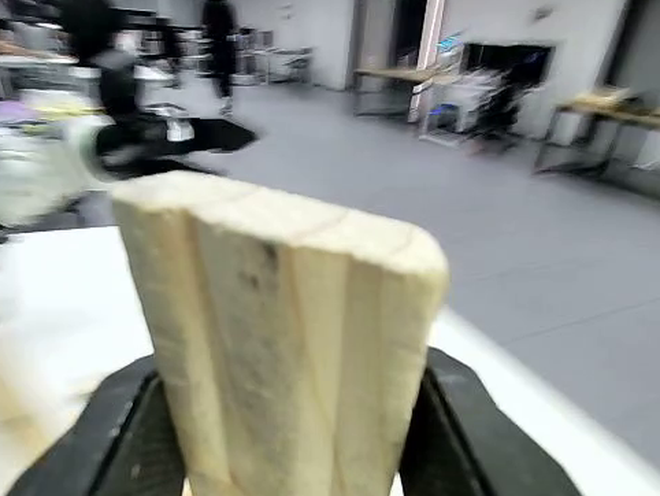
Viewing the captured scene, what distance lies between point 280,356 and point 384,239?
2.4cm

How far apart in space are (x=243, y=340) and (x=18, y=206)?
41.3 centimetres

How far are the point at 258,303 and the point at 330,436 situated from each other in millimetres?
26

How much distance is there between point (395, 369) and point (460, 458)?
0.01 m

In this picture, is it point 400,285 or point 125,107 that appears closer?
point 400,285

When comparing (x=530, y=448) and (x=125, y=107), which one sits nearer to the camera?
(x=530, y=448)

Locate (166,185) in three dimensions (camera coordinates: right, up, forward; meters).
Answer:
(-0.026, 0.010, 0.066)

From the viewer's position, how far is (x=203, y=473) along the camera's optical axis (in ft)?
0.24

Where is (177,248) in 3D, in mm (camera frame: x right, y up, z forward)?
(-22, 0, 60)

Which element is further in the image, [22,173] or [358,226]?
[22,173]

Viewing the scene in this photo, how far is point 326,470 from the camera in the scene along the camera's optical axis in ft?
0.23

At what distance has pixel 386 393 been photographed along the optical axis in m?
0.06

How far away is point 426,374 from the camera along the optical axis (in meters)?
0.07

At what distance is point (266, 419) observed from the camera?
0.216ft

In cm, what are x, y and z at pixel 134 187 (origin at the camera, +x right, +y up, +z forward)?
(-3.0, 0.9, 6.3)

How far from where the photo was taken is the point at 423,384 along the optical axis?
0.07 metres

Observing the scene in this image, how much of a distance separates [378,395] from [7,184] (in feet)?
1.40

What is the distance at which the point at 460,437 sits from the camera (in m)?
0.06

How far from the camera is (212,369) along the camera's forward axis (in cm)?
6.5

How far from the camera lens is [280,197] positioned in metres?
0.07

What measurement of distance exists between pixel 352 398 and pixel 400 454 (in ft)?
0.05
